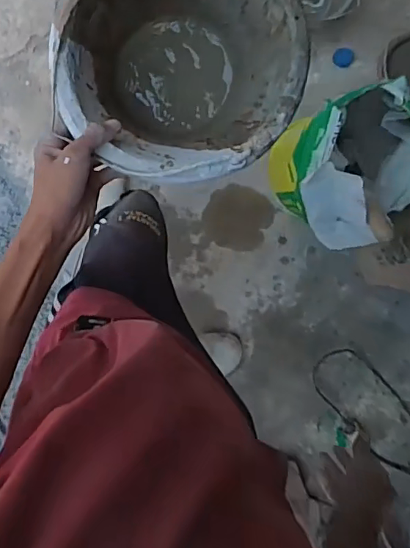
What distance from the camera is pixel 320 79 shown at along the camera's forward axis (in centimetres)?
142.3

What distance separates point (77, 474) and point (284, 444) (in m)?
1.28

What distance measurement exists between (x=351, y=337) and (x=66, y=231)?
45.33 inches

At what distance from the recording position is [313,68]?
55.70 inches

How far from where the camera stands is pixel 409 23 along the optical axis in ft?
4.40

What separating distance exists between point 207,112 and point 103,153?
0.20m

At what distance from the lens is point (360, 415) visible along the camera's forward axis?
1.50m

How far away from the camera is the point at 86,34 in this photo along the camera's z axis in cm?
46.3

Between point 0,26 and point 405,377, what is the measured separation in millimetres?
1502

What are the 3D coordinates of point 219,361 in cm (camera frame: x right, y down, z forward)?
(2.1, 20.2, 138.4)

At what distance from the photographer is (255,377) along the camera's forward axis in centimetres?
147.5

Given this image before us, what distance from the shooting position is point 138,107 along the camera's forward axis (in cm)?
59.3

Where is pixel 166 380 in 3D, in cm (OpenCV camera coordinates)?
(-3.4, 7.3, 39.6)

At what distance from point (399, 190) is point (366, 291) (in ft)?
1.57

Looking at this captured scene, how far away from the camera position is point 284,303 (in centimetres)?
146.3

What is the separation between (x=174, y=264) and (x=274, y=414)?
0.47m

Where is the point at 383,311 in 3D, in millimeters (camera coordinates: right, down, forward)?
(465, 73, 1491)

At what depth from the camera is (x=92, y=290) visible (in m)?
0.65
